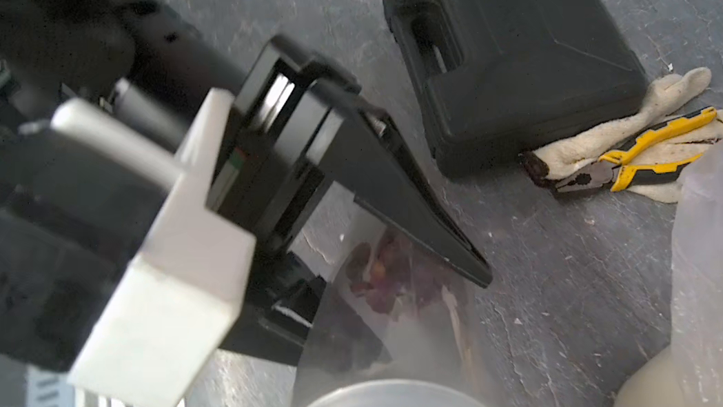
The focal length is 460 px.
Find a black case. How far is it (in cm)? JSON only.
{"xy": [525, 69], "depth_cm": 40.4}
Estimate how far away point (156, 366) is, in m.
0.087
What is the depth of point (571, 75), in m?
0.401
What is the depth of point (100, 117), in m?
0.097
